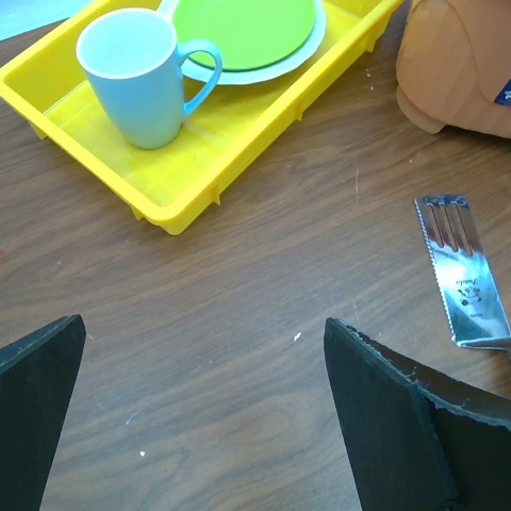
Prompt: How much reach is still needed along the approach axis to get level with the slotted spatula?
1. 4.1 inches
2. 6.6 inches
Response: 1. 4.1 inches

Prompt: What is the distance between the camera and the cup?
1. 14.1 inches
2. 3.8 inches
3. 7.3 inches
Response: 1. 14.1 inches

Prompt: Check whether the slotted spatula lies right of the TCP.
1. No
2. Yes
Response: 2. Yes

Prompt: To grab the cup, do I steer left or right?
1. right
2. left
Response: 2. left

